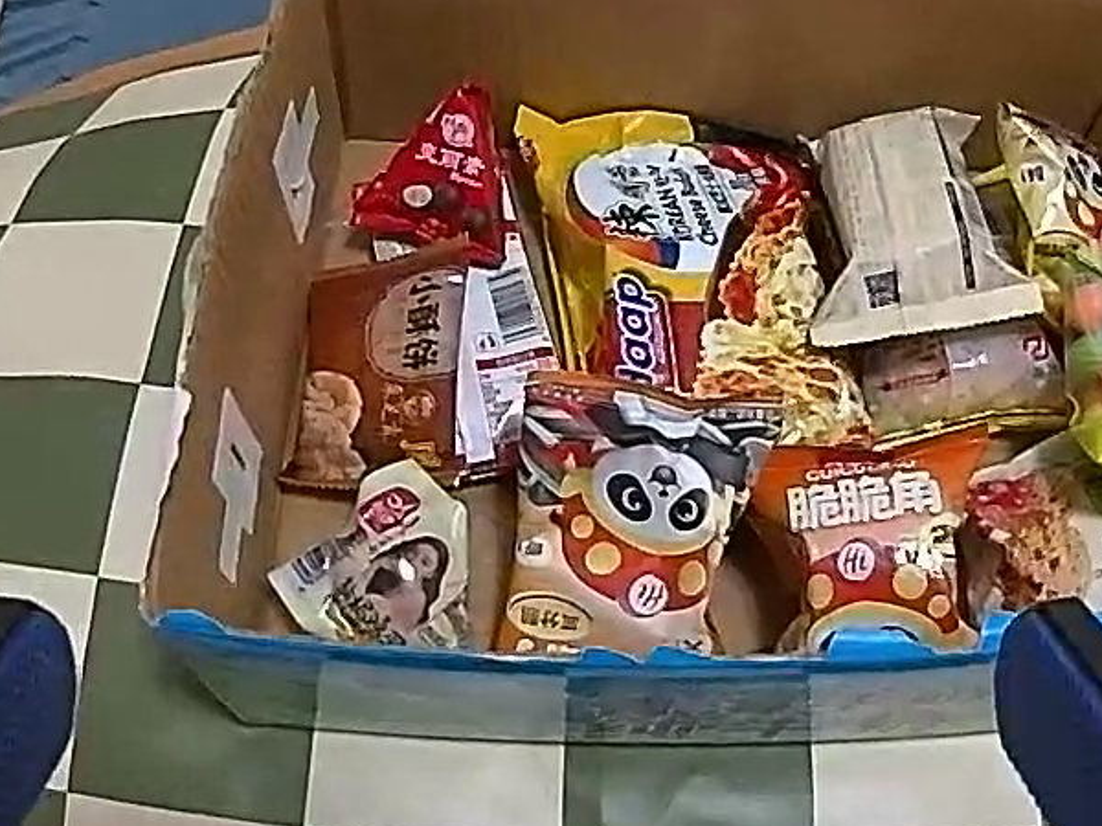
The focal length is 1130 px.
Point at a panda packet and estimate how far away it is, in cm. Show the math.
Location: (638, 476)
Opposite edges: (519, 510), (727, 535)
Size in pixels = sqrt((727 - 519)^2 + (535 - 510)^2) = 209 px
Physical size ≈ 6.3 cm
Depth = focal length * physical size / size in pixels = 1130 * 6.3 / 209 = 34.1 cm
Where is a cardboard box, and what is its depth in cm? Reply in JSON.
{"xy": [761, 37], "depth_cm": 41.7}
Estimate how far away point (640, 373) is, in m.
0.367
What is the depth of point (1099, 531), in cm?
33.8
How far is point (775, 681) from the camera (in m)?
0.260
